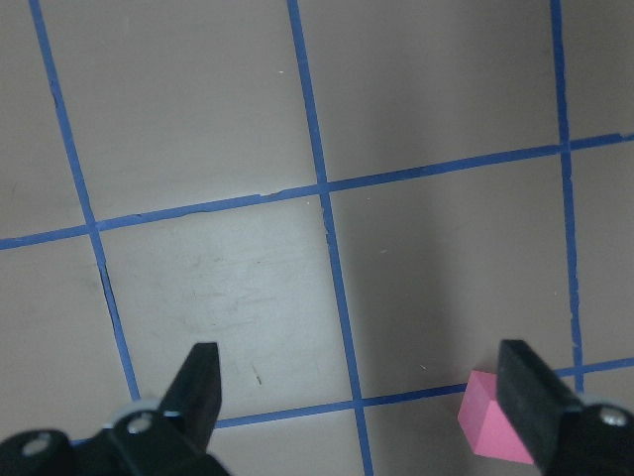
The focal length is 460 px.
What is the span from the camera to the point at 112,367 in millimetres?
496

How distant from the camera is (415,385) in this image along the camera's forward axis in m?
0.498

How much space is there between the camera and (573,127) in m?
0.446

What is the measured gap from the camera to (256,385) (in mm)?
499

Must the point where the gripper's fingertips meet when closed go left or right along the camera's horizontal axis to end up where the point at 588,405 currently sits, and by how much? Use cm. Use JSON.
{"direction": "right", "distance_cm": 4.8}

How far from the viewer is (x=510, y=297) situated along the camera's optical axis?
479 mm

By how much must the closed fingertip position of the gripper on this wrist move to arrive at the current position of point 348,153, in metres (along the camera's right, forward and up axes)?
(0.011, 0.292, 0.120)

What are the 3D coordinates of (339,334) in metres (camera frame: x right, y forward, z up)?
(0.015, 0.488, -0.103)

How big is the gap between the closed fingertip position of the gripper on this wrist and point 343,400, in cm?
37.0

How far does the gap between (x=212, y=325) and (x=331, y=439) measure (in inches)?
7.19

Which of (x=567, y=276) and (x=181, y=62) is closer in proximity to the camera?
(x=181, y=62)

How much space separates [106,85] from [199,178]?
12.2 centimetres

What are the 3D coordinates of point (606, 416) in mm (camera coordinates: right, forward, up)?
(60, 98, -38)

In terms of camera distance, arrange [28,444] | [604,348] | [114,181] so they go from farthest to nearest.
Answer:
[604,348] > [114,181] > [28,444]

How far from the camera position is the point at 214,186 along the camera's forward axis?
1.504 ft

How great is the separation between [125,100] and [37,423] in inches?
14.41

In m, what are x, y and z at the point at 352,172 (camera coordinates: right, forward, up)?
(0.027, 0.455, 0.063)

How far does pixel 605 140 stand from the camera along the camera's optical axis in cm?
44.8

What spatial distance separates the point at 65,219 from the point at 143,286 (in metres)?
0.101

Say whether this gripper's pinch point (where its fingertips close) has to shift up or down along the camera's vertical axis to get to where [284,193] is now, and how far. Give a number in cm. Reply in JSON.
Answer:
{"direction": "up", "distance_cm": 8.1}

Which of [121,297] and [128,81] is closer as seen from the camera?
[128,81]

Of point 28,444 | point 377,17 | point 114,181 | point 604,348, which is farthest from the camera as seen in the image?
point 604,348

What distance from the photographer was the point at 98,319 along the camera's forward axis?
0.485 metres

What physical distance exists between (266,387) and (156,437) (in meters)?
0.424

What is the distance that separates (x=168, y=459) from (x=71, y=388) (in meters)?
0.501

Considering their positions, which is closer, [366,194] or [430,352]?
[366,194]

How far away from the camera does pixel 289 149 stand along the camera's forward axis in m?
0.451
